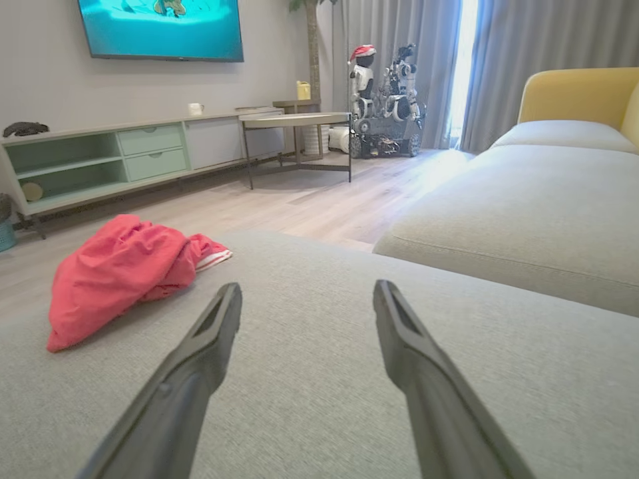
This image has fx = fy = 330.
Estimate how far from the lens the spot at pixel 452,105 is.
3.477m
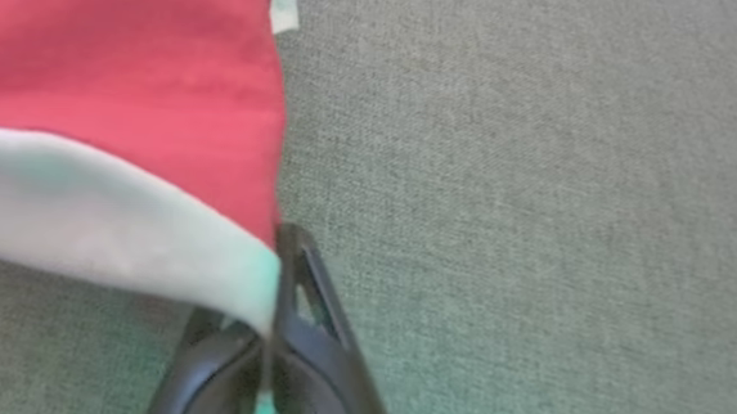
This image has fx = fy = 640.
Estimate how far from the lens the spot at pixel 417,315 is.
0.145m
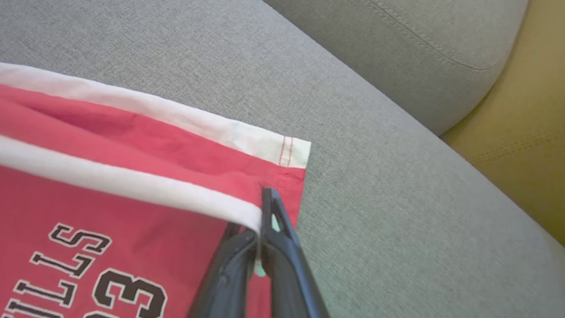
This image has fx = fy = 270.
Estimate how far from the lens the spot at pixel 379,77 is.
0.362m
